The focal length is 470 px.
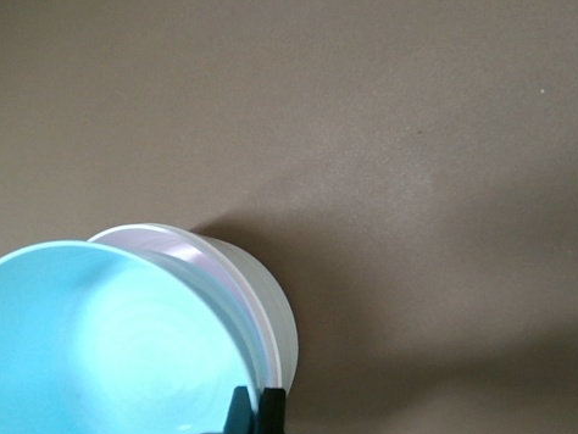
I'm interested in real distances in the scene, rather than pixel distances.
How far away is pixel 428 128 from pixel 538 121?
4.0 centimetres

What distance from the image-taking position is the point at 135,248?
220 millimetres

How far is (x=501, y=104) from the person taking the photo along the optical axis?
18.3cm

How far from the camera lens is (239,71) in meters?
0.229

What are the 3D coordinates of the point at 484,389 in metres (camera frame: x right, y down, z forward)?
(0.081, 0.071, 0.189)

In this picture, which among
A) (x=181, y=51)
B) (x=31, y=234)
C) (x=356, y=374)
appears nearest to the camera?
(x=356, y=374)

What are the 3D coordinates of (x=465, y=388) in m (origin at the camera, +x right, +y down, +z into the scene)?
(0.074, 0.072, 0.192)

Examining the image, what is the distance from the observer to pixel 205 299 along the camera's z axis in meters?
0.147

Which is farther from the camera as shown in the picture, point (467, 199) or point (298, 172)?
point (298, 172)

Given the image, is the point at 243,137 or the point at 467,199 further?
the point at 243,137

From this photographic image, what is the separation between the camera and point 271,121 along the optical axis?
22.3cm

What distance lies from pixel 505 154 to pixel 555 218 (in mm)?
31

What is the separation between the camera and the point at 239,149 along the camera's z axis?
23.1cm

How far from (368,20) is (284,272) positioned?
0.384ft

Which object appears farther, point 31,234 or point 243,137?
point 31,234

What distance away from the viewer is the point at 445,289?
0.194 meters

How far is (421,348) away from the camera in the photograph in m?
0.199

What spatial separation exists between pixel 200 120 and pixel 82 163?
83 millimetres

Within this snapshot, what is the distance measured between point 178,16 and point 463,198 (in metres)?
0.164

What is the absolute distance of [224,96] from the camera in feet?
0.764

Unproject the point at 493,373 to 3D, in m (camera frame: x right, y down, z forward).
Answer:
(0.083, 0.064, 0.188)

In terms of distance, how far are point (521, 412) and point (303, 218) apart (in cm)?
12.2

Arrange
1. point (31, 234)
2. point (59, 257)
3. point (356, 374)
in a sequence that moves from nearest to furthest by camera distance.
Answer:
point (59, 257), point (356, 374), point (31, 234)
